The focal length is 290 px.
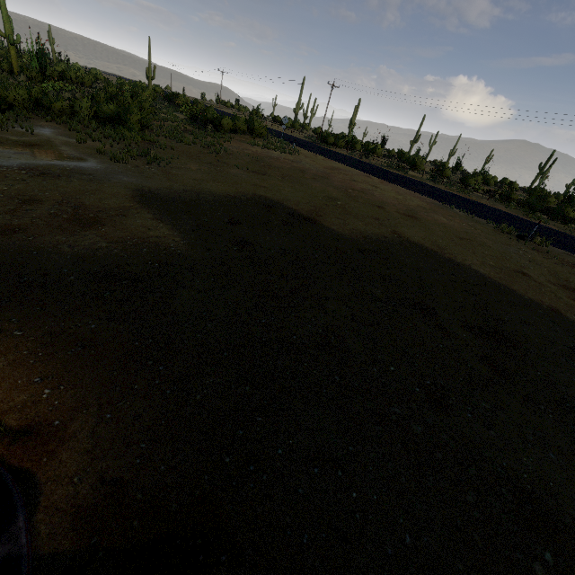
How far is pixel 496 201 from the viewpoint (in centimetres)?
2952

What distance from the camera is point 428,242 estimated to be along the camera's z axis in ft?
38.7

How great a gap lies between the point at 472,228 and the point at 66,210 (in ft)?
58.3

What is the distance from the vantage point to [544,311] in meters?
8.34

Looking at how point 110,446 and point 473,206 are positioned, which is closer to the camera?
point 110,446

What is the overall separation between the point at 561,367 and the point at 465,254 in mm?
6215

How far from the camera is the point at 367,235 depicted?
424 inches

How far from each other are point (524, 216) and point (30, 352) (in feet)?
107

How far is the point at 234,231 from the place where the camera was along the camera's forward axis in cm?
846

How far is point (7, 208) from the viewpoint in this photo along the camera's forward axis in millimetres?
6660

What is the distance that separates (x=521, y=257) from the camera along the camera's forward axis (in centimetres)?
1293

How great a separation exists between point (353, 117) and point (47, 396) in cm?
6782

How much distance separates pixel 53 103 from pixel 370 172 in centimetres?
2362

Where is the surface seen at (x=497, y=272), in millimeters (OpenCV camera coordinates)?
(7622, -539, 10445)

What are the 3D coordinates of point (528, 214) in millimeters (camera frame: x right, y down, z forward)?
(21108, -6407, 25156)

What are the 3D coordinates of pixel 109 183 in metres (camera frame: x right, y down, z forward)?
(-5.82, -3.39, 9.38)

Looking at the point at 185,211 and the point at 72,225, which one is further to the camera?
the point at 185,211

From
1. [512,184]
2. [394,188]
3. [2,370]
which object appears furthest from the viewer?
[512,184]

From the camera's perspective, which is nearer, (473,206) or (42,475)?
(42,475)

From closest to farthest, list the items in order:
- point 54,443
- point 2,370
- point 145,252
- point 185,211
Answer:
point 54,443 < point 2,370 < point 145,252 < point 185,211

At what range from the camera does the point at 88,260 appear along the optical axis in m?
5.57

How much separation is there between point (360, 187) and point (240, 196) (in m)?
10.6

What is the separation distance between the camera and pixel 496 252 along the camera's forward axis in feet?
41.6
